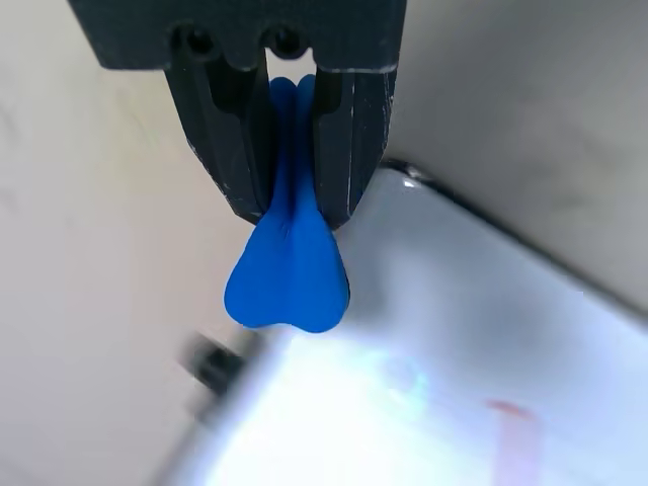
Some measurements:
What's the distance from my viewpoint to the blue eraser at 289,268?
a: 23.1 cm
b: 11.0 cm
b

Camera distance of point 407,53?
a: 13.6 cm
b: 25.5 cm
a

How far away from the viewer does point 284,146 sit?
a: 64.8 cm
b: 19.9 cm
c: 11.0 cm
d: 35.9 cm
c

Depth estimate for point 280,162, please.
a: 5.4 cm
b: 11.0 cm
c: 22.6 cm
b

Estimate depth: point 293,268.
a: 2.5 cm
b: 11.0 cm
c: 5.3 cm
b

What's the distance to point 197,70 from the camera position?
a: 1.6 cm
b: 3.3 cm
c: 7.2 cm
c

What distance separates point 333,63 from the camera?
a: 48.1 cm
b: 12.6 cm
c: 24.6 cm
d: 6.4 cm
d

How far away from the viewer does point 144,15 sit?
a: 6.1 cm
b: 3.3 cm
a

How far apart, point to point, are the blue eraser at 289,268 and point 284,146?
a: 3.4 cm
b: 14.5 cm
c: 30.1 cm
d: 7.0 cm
a

